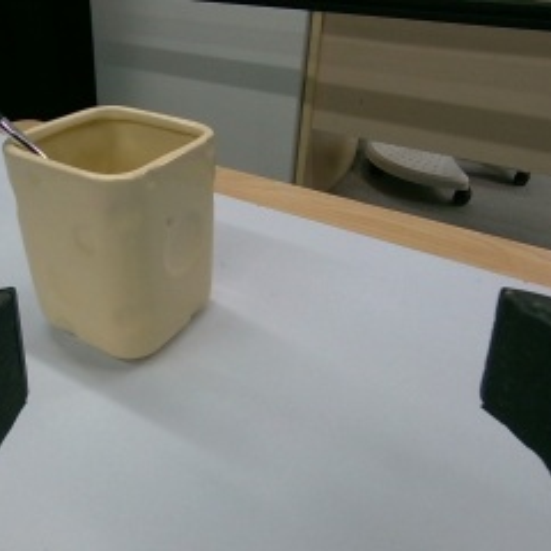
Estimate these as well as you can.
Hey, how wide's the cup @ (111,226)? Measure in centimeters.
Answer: 9.7
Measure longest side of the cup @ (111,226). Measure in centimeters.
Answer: 13.7
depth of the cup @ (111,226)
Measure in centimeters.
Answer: 21.3
